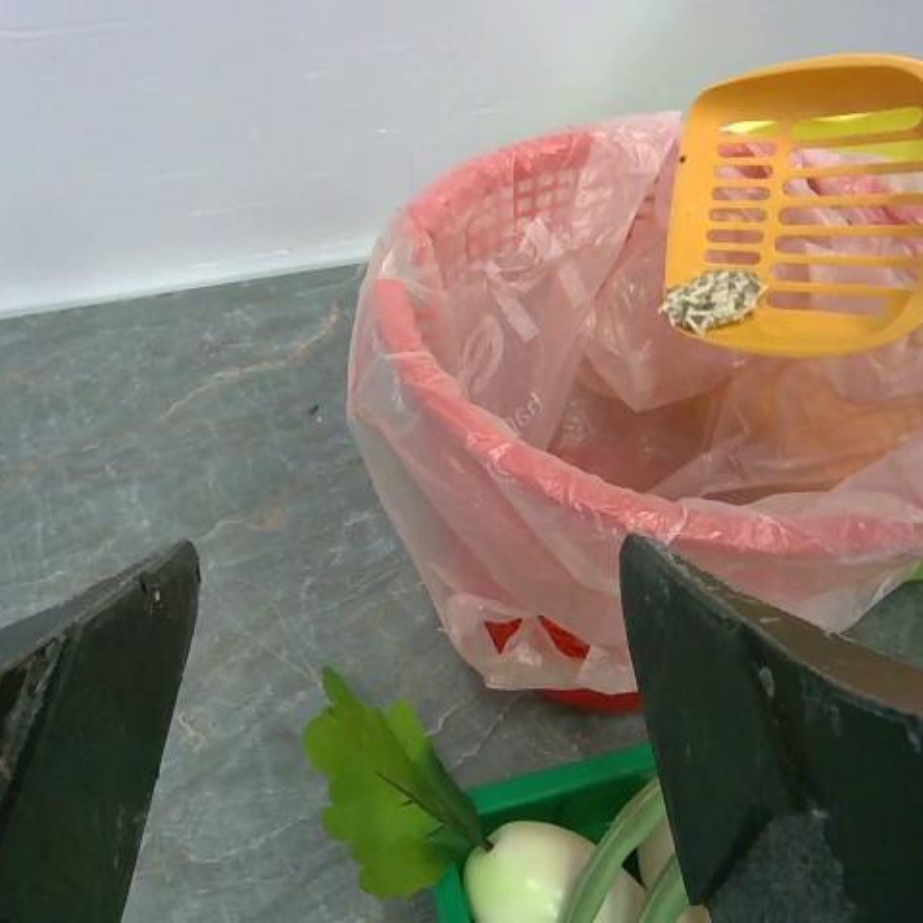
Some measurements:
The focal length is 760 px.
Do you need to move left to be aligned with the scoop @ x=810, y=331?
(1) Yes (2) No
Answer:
2
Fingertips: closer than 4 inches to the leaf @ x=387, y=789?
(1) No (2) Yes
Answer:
1
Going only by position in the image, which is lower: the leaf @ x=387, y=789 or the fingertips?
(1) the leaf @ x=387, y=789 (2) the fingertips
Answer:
1
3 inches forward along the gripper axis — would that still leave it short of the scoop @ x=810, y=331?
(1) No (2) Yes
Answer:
2
